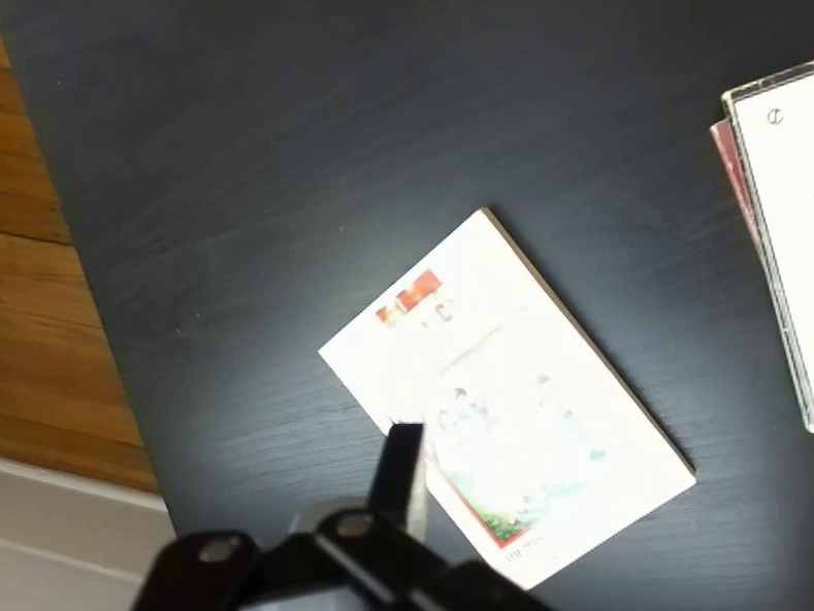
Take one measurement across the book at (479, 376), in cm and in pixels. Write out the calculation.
True size: about 19.5 cm
Edge pixels: (401, 278), (607, 539)
Size in the image = sqrt((607 - 401)^2 + (539 - 278)^2) = 333 px
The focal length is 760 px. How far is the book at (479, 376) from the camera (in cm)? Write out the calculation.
Distance from the camera = focal length * true size / size in the image = 760 * 19.5 / 333 = 44.5 cm
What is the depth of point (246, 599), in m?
0.10
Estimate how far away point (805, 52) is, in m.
0.38
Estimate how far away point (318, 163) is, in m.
0.44
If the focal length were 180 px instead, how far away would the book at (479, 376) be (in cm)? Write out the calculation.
Distance from the camera = focal length * true size / size in the image = 180 * 19.5 / 333 = 10.5 cm
